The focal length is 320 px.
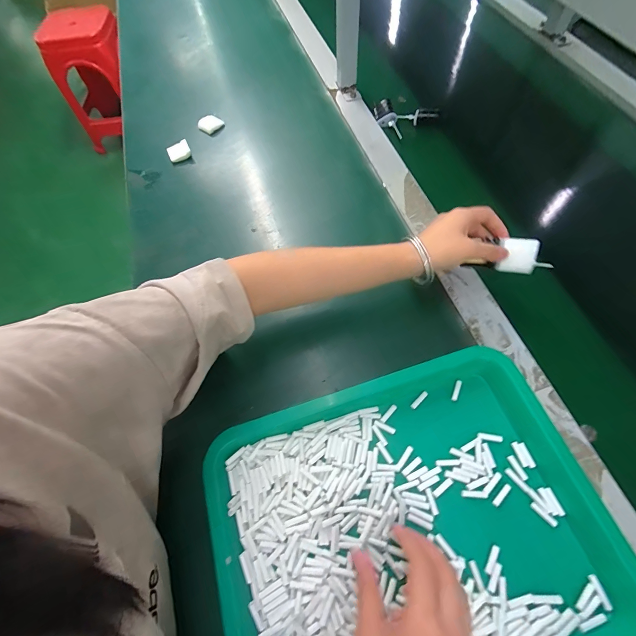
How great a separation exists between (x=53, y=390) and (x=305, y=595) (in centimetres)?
26.1

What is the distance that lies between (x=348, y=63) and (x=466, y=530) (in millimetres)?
728

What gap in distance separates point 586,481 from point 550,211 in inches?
32.65

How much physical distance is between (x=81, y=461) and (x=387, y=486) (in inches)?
9.98

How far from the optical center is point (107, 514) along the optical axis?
8.73 inches

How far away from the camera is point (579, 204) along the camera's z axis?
0.844 m

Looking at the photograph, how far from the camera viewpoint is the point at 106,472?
22.0cm

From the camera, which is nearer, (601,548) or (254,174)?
(601,548)

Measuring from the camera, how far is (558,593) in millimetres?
267

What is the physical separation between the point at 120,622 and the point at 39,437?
125 mm

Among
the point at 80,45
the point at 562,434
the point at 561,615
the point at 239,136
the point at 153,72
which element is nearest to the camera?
the point at 561,615

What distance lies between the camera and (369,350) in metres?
0.472

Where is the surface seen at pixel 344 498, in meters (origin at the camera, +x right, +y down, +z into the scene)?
(0.026, 0.173, 0.305)

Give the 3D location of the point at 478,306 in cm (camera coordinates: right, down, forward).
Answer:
(20.0, -1.4, 39.5)

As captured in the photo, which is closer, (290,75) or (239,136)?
(239,136)

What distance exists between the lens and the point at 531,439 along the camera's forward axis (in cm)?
31.9

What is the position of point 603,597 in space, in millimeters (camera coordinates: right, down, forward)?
(236, 231, 262)

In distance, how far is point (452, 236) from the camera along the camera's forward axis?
336mm

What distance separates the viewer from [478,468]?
309mm

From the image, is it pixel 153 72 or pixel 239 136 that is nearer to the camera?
pixel 239 136

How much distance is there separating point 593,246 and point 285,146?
0.864 metres

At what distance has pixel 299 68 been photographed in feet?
2.243

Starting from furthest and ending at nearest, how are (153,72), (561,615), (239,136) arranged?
(153,72), (239,136), (561,615)
